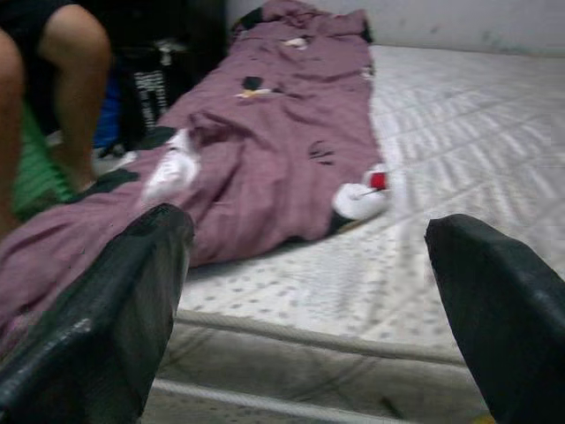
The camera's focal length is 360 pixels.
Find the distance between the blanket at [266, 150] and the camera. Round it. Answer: 43 cm
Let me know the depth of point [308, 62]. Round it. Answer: 97 cm
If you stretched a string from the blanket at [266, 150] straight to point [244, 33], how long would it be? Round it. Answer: 101 cm
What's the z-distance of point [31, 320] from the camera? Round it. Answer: 32 cm
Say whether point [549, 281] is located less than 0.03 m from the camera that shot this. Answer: no
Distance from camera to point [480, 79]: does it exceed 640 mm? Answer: yes
